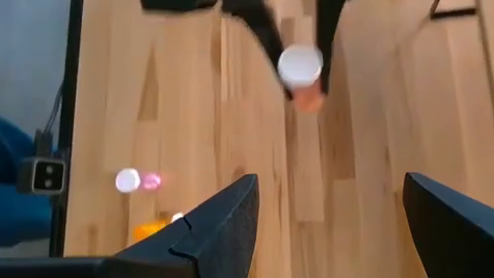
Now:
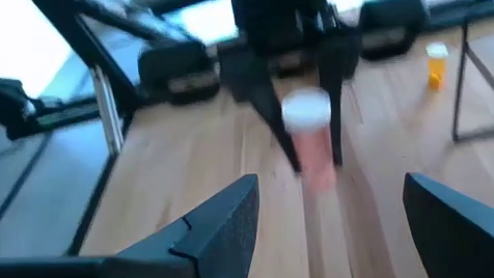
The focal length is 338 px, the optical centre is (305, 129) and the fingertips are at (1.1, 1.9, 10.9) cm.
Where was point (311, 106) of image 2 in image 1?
[307, 68]
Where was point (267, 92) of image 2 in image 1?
[262, 26]
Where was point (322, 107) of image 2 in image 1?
[315, 68]
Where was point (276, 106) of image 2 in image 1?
[271, 39]
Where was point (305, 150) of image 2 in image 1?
[296, 93]
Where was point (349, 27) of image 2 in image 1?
out of view
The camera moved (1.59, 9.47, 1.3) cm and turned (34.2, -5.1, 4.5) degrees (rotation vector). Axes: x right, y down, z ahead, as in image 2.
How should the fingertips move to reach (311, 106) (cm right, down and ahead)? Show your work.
In image 1: (307, 68)
Lens distortion: small
Corrected for the turn = (307, 68) rotated by (-34.2, 5.1, -4.5) degrees = (343, 278)
Shift in y = 278 - 106 = 172 px
Pixels from centre = 278 - 129 = 149 px
Depth = (focal length × move down - pixels from centre × move ahead) / shift = (338 × 9.47 - 149 × 1.3) / 172 = (3200.86 - 193.7) / 172 = 3007.16 / 172 = 17.5 cm
Right of the camera = (x - centre x) × depth / focal length = (311 - 305) × 17.5 / 338 = 0.3 cm
Down from the camera = (y - centre y) × depth / focal length = (106 - 129) × 17.5 / 338 = -1.2 cm
From the fingertips = (right, down, depth) - fingertips = (0.3, -1.2, 17.5) - (1.1, 1.9, 10.9) = (-0.8, -3.1, 6.6) cm
Between the fingers? no
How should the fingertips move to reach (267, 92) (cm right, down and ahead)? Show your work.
In image 1: (262, 26)
Lens distortion: small
Corrected for the turn = (262, 26) rotated by (-34.2, 5.1, -4.5) degrees = (293, 236)
Shift in y = 236 - 92 = 144 px
Pixels from centre = 236 - 129 = 107 px
Depth = (focal length × move down - pixels from centre × move ahead) / shift = (338 × 9.47 - 107 × 1.3) / 144 = (3200.86 - 139.1) / 144 = 3061.76 / 144 = 21.3 cm
Right of the camera = (x - centre x) × depth / focal length = (267 - 305) × 21.3 / 338 = -2.4 cm
Down from the camera = (y - centre y) × depth / focal length = (92 - 129) × 21.3 / 338 = -2.3 cm
From the fingertips = (right, down, depth) - fingertips = (-2.4, -2.3, 21.3) - (1.1, 1.9, 10.9) = (-3.5, -4.2, 10.4) cm
Between the fingers? no
